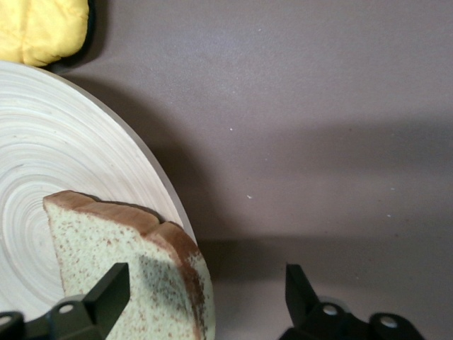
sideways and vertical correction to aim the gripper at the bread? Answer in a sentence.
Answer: The alignment correction needed for the bread in the tool frame is 0.072 metres left and 0.019 metres up.
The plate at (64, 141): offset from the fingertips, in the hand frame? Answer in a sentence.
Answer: Seen from the gripper's frame, the fingertips reach the plate by moving 0.101 metres left, 0.077 metres up and 0.032 metres forward.
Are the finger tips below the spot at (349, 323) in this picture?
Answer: No.
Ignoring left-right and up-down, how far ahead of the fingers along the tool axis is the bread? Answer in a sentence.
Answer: In the gripper's forward direction, the gap from the tips to the bread measures 0.010 metres.
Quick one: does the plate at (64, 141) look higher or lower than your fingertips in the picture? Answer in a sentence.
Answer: The plate at (64, 141) is higher in the picture.
